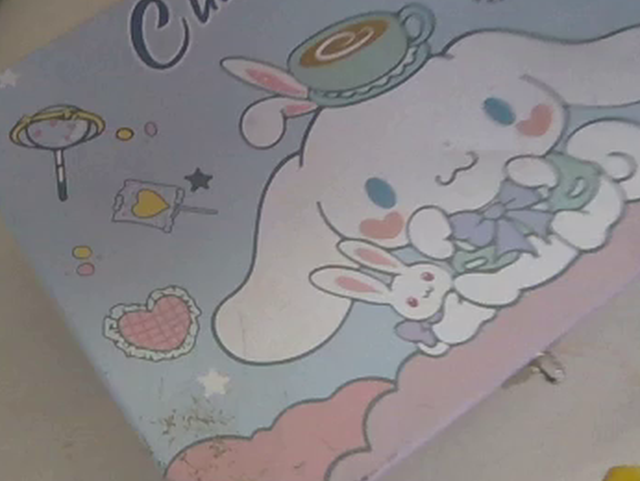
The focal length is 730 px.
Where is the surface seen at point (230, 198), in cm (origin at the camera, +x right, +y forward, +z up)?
(-2.0, 16.1, 0.9)

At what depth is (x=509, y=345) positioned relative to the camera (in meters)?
0.15

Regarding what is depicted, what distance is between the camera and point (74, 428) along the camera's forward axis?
211mm

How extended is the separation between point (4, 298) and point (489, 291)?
15.4 cm

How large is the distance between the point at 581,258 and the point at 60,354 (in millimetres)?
151

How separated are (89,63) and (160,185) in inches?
1.55

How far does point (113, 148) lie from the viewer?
164 millimetres

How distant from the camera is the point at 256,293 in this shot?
0.502 ft

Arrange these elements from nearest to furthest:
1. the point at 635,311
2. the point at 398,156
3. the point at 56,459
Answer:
the point at 398,156 → the point at 56,459 → the point at 635,311

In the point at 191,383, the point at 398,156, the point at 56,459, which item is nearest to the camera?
the point at 191,383

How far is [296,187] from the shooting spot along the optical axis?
0.535ft

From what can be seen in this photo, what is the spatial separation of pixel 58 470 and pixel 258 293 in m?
0.10

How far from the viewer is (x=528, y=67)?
178 mm

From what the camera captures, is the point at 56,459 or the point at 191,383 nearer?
the point at 191,383

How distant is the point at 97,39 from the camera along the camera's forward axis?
0.579ft

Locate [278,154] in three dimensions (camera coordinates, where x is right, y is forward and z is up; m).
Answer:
(-0.010, 0.166, 0.020)

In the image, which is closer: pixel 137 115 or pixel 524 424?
pixel 137 115

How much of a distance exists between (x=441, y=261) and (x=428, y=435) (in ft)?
0.12

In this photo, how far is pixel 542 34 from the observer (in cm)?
18.2

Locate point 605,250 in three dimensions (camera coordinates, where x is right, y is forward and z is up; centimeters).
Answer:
(5.9, 16.1, -0.2)

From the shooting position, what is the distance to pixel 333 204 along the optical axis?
0.531 feet

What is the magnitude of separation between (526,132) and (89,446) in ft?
0.49

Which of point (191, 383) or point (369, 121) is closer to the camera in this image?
point (191, 383)
